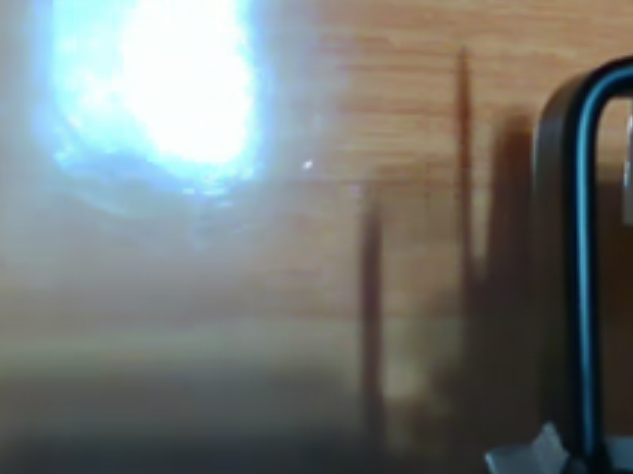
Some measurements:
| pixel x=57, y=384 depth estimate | 35.5 cm |
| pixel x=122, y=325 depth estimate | 35.8 cm |
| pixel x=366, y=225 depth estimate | 36.8 cm |
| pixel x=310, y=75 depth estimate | 36.4 cm |
